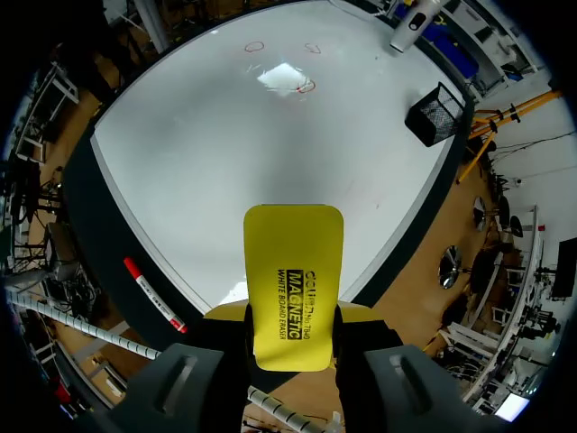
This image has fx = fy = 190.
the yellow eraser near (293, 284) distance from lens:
0.089 m
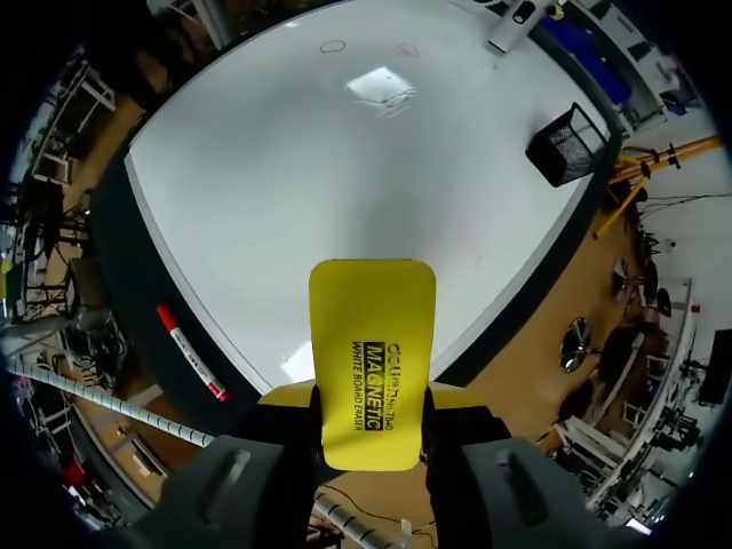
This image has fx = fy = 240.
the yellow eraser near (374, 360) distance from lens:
0.088 m
